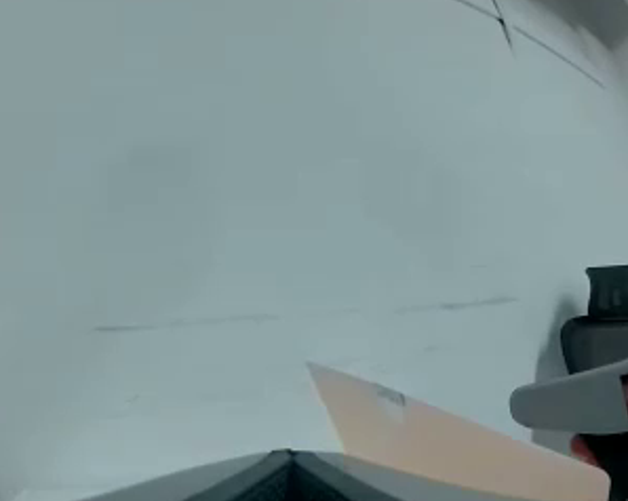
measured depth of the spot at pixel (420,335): 69.6 cm
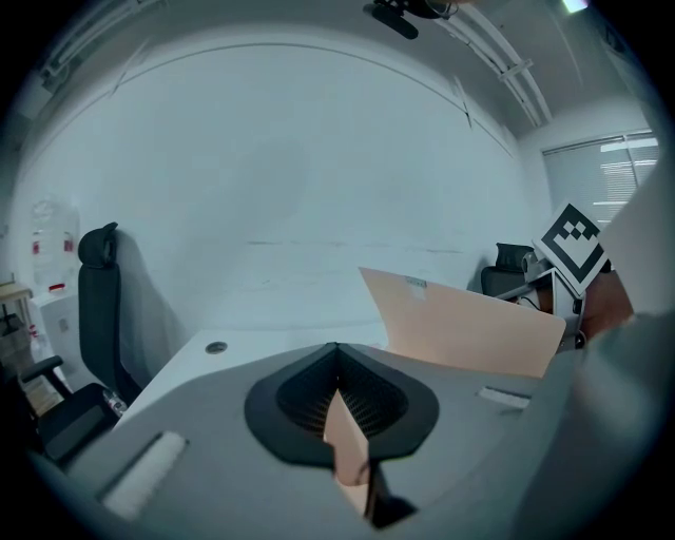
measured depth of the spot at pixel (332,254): 57.2 cm
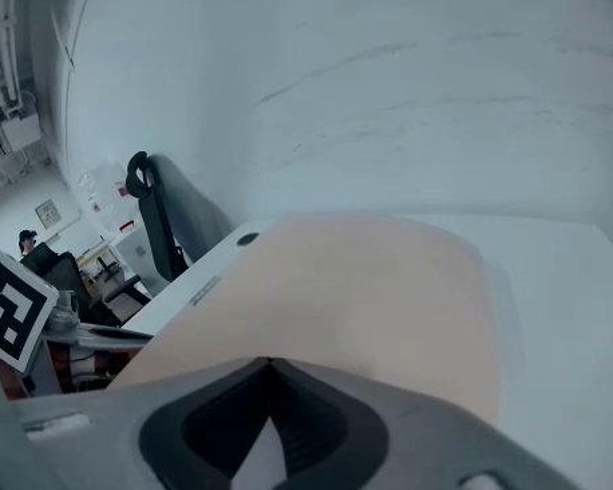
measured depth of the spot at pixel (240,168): 55.9 cm
